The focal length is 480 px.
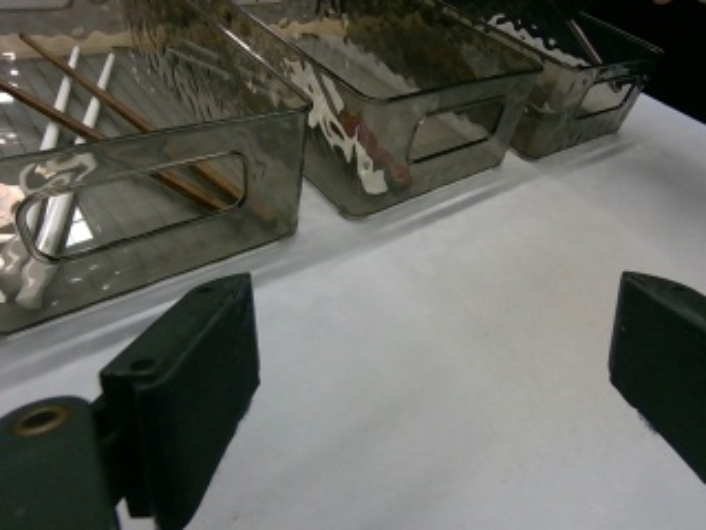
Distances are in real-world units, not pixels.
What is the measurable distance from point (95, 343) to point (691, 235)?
377 mm

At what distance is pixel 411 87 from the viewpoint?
0.419m

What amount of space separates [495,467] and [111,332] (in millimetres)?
166

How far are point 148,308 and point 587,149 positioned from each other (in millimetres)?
369

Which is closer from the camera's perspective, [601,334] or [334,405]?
[334,405]

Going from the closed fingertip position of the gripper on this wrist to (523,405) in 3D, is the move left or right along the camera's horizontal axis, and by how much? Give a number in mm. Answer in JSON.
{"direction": "right", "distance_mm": 56}

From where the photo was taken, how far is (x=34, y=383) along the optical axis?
7.40 inches

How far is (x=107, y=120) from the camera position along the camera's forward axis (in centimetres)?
31.6

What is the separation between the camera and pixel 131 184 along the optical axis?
276 mm

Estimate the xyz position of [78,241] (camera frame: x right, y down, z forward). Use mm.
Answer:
(-129, -11, 239)

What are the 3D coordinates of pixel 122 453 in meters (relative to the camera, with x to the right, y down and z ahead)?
(-0.031, 0.025, 0.067)

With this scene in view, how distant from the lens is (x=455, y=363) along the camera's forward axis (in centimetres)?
21.9

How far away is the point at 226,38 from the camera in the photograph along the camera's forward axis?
0.265m

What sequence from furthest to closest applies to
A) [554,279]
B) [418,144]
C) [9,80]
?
1. [9,80]
2. [418,144]
3. [554,279]

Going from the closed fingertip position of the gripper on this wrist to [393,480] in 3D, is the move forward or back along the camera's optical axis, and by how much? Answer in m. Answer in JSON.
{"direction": "forward", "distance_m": 0.065}

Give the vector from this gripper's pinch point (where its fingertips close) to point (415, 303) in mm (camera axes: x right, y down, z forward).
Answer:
(13, 12, 131)

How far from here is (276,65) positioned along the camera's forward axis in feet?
0.915

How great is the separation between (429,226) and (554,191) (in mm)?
120

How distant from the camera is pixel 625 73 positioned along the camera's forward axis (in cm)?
36.6

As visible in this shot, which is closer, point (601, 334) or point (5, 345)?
point (5, 345)

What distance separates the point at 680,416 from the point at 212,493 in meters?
0.147

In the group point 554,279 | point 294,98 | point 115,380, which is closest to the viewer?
point 115,380

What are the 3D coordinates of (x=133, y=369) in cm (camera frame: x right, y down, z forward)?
(-3.0, 1.4, 6.8)

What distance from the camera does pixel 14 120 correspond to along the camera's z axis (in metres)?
0.305

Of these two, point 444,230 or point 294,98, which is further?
point 444,230

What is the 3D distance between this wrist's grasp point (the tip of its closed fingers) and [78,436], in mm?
75

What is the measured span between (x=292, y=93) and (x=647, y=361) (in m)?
0.194
